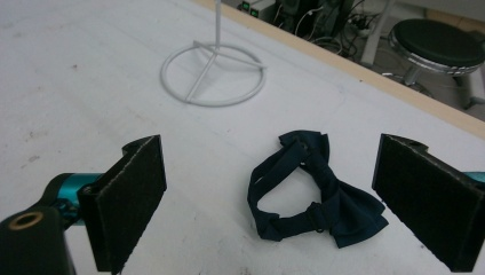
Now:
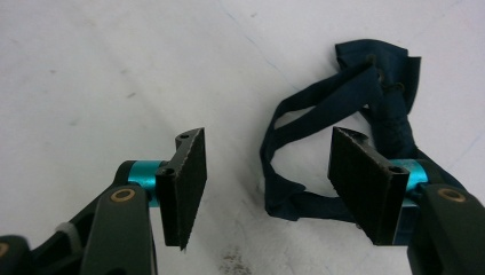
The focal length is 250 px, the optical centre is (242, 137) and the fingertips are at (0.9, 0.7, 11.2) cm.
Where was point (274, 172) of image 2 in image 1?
[258, 210]
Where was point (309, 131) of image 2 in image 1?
[273, 184]
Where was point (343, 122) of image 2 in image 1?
[292, 175]
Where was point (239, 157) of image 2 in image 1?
[236, 210]
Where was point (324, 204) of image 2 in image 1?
[293, 223]
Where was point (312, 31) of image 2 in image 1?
[264, 132]
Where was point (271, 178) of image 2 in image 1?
[257, 215]
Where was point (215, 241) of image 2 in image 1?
[231, 266]
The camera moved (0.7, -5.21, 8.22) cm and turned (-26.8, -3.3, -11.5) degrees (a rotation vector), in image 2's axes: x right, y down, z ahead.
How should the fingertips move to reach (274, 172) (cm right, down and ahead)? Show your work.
In image 1: (258, 210)
Lens distortion: small
Without the rotation = (258, 210) rotated by (26.8, 3.3, 11.5) degrees = (269, 95)
Shift in y = 95 - 172 = -77 px
Pixels from centre = 95 - 137 = -42 px
Depth = (focal length · move down - pixels from centre · move ahead) / shift = (250 · (-5.21) - (-42) · 8.22) / (-77) = (-1302.5 - (-345.24)) / (-77) = -957.26 / (-77) = 12.4 cm
Right of the camera = (x - centre x) · depth / focal length = (274 - 242) · 12.4 / 250 = 1.6 cm
Down from the camera = (y - centre y) · depth / focal length = (172 - 137) · 12.4 / 250 = 1.7 cm
From the fingertips = (right, down, depth) - fingertips = (1.6, 1.7, 12.4) - (0.9, 0.7, 11.2) = (0.7, 1.0, 1.2) cm
Is that point where the fingertips would close? maybe
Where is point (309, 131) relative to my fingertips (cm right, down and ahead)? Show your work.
In image 1: (273, 184)
Lens distortion: small
Without the rotation = (273, 184) rotated by (26.8, 3.3, 11.5) degrees = (290, 72)
Shift in y = 72 - 131 = -59 px
Pixels from centre = 72 - 137 = -65 px
Depth = (focal length · move down - pixels from centre · move ahead) / shift = (250 · (-5.21) - (-65) · 8.22) / (-59) = (-1302.5 - (-534.3)) / (-59) = -768.2 / (-59) = 13.0 cm
Right of the camera = (x - centre x) · depth / focal length = (309 - 242) · 13.0 / 250 = 3.5 cm
Down from the camera = (y - centre y) · depth / focal length = (131 - 137) · 13.0 / 250 = -0.3 cm
From the fingertips = (right, down, depth) - fingertips = (3.5, -0.3, 13.0) - (0.9, 0.7, 11.2) = (2.6, -1.0, 1.8) cm
Is that point where the fingertips would close? no
